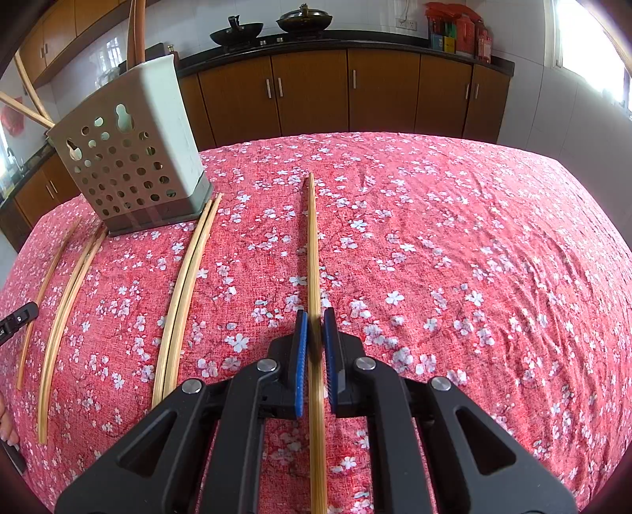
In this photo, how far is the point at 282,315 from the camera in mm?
136

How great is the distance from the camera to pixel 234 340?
126 mm

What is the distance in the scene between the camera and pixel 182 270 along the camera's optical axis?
154 mm

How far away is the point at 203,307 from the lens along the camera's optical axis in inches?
5.54

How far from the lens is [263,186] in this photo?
0.22 metres

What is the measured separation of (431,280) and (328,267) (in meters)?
0.07

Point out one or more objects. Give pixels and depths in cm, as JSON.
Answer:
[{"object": "chopstick", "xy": [311, 245], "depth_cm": 16.3}, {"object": "holder", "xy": [130, 157], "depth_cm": 14.1}]

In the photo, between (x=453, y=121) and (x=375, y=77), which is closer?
(x=375, y=77)

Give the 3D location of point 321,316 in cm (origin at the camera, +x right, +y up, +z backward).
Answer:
(0.3, -3.3, -13.3)

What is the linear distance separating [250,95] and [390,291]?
50.47 inches

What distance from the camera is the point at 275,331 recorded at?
12.9 centimetres

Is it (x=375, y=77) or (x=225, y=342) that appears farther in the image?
(x=375, y=77)

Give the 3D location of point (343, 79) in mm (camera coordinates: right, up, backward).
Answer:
(144, 915, -1014)

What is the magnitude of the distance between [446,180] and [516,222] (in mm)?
88

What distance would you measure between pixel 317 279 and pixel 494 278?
0.414 ft

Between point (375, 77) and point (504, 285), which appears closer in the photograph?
point (504, 285)

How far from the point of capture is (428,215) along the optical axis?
18.5 centimetres

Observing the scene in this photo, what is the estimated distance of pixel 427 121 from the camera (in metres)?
1.21
